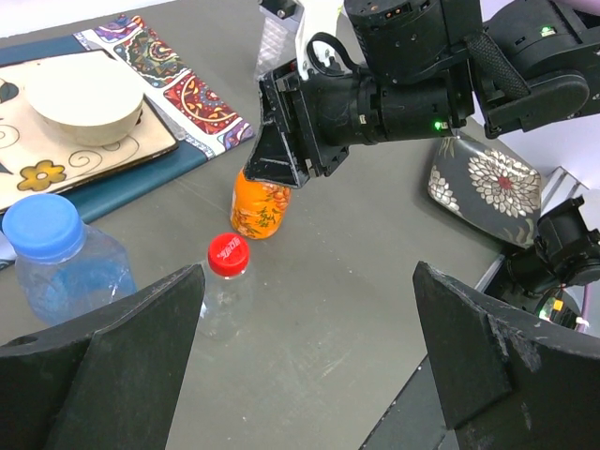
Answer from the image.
lateral correction for the blue round plastic cap near column 42, row 228 = left by 12.9 cm
the red round plastic screw cap near column 227, row 254 lateral position vs fingertips = left by 5.7 cm
the small orange plastic bottle near column 260, row 209 separation from fingertips = 26.0 cm
the red round plastic screw cap near column 227, row 254 depth along approach from fingertips = 7.1 cm
